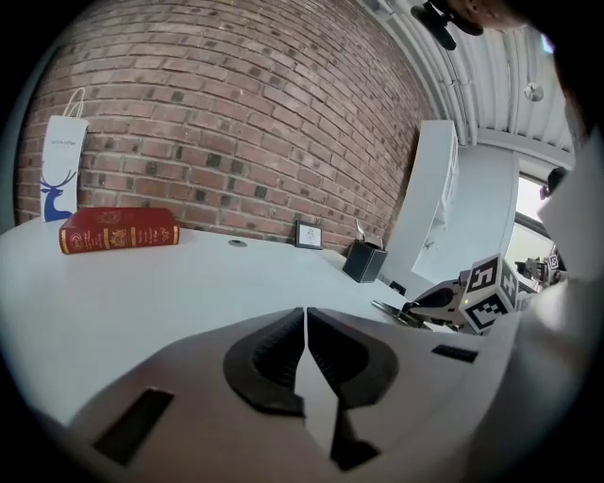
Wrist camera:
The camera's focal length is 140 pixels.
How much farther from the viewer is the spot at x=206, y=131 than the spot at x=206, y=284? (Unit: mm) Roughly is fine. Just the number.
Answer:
105
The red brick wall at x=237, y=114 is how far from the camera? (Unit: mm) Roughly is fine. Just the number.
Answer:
338
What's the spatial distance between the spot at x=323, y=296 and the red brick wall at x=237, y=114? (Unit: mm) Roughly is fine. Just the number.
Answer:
578
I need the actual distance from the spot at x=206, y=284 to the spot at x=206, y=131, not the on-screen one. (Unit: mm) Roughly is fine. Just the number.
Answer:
436
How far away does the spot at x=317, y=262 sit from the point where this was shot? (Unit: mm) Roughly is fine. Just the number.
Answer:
478
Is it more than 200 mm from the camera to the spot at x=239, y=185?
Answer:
yes
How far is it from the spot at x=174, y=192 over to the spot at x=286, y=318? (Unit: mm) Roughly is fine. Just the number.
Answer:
497
